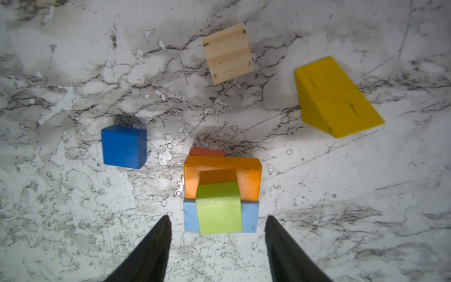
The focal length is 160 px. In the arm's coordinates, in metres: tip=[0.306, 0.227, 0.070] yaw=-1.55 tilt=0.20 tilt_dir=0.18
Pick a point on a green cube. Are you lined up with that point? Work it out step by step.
Green cube: pixel (218, 209)
Where the gripper would land: (218, 209)
Gap right in the image ≈ 0.000 m
Gap up in the image ≈ 0.000 m
Image right, in the arm's axes = (cos(yaw), sin(yaw)) = (cos(-1.55), sin(-1.55)) = (0.021, -1.000)
Image up, in the arm's axes = (-sin(yaw), cos(yaw)) = (1.000, 0.021)
Move = gap right · image right + gap up · image up = 0.000 · (0.021, -1.000) + 0.000 · (1.000, 0.021) = (0.000, 0.000) m
Goal = tip + move = (0.306, 0.227) + (0.000, 0.000) = (0.306, 0.227) m
Distance to move = √(0.000² + 0.000²) = 0.000 m
Lined up (within 0.02 m)? 0.000 < 0.02, so yes
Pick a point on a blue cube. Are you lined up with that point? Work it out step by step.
Blue cube: pixel (124, 146)
Where the gripper would land: (218, 209)
Gap right in the image ≈ -0.076 m
Gap up in the image ≈ 0.033 m
Image right, in the arm's axes = (cos(yaw), sin(yaw)) = (cos(-1.55), sin(-1.55)) = (0.021, -1.000)
Image up, in the arm's axes = (-sin(yaw), cos(yaw)) = (1.000, 0.021)
Move = gap right · image right + gap up · image up = -0.076 · (0.021, -1.000) + 0.033 · (1.000, 0.021) = (0.031, 0.077) m
Goal = tip + move = (0.306, 0.227) + (0.031, 0.077) = (0.337, 0.304) m
Distance to move = √(0.031² + 0.077²) = 0.083 m
Lined up (within 0.02 m)? 0.083 ≥ 0.02, so no
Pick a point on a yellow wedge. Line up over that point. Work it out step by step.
Yellow wedge: pixel (336, 97)
Where the gripper would land: (218, 209)
Gap right in the image ≈ 0.078 m
Gap up in the image ≈ 0.069 m
Image right, in the arm's axes = (cos(yaw), sin(yaw)) = (cos(-1.55), sin(-1.55)) = (0.021, -1.000)
Image up, in the arm's axes = (-sin(yaw), cos(yaw)) = (1.000, 0.021)
Move = gap right · image right + gap up · image up = 0.078 · (0.021, -1.000) + 0.069 · (1.000, 0.021) = (0.071, -0.077) m
Goal = tip + move = (0.306, 0.227) + (0.071, -0.077) = (0.377, 0.150) m
Distance to move = √(0.071² + (-0.077)²) = 0.105 m
Lined up already (within 0.02 m)? 0.105 ≥ 0.02, so no
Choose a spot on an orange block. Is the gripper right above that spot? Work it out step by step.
Orange block: pixel (249, 175)
Where the gripper would land: (218, 209)
Gap right in the image ≈ 0.022 m
Gap up in the image ≈ 0.017 m
Image right, in the arm's axes = (cos(yaw), sin(yaw)) = (cos(-1.55), sin(-1.55)) = (0.021, -1.000)
Image up, in the arm's axes = (-sin(yaw), cos(yaw)) = (1.000, 0.021)
Move = gap right · image right + gap up · image up = 0.022 · (0.021, -1.000) + 0.017 · (1.000, 0.021) = (0.017, -0.022) m
Goal = tip + move = (0.306, 0.227) + (0.017, -0.022) = (0.323, 0.205) m
Distance to move = √(0.017² + (-0.022)²) = 0.028 m
Lined up (within 0.02 m)? 0.028 ≥ 0.02, so no
